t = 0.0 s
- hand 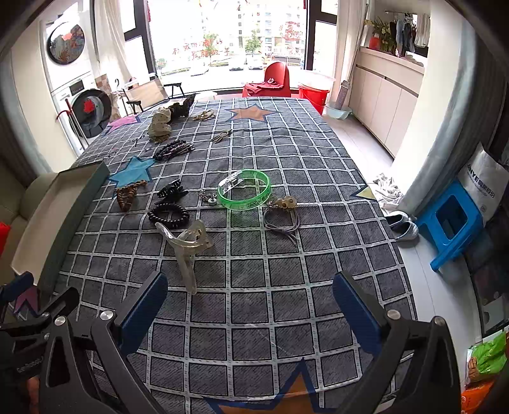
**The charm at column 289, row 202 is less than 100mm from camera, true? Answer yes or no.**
no

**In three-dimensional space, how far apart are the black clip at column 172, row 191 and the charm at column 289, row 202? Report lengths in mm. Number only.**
173

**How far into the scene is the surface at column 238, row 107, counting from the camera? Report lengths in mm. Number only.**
518

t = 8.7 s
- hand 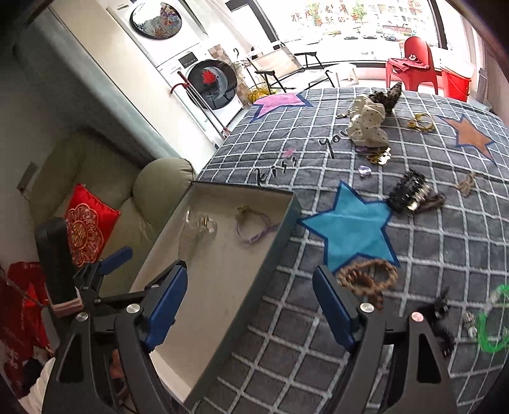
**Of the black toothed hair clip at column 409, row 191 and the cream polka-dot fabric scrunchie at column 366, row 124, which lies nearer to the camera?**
black toothed hair clip

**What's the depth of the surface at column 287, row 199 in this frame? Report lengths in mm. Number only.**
239

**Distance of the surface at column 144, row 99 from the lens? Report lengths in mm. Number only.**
808

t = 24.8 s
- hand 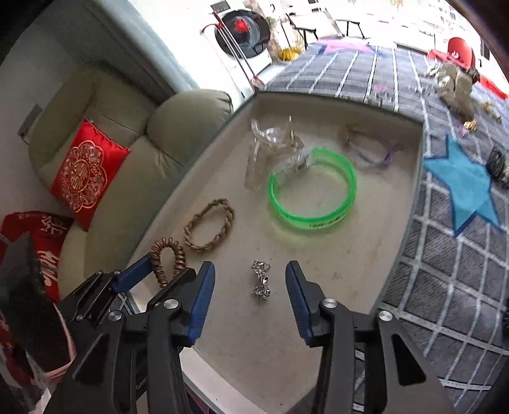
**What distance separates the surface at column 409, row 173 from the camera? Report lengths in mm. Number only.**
131

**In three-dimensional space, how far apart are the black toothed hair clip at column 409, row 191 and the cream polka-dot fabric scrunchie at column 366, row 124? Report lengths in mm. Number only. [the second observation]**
118

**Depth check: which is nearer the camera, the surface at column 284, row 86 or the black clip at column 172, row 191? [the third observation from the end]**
black clip at column 172, row 191

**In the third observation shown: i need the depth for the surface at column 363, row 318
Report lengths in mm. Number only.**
67

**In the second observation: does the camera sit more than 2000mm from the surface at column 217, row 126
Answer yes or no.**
no

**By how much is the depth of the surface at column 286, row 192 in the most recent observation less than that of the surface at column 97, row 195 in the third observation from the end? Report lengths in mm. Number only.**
132

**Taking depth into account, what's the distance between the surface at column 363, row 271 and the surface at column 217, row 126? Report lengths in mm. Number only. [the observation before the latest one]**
1311

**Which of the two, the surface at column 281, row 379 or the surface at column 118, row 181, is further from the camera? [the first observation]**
surface at column 118, row 181

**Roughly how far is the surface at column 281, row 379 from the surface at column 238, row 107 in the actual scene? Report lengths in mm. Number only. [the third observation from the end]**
617

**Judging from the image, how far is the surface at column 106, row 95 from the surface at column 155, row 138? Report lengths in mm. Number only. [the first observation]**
1729

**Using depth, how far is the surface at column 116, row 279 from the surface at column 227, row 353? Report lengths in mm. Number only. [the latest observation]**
123

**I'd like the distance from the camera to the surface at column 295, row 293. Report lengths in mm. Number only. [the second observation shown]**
197

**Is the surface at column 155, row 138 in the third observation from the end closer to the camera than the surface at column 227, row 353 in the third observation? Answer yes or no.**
no

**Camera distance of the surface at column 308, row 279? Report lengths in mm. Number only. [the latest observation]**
137

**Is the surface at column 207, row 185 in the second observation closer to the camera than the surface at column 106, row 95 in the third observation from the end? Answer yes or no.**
yes

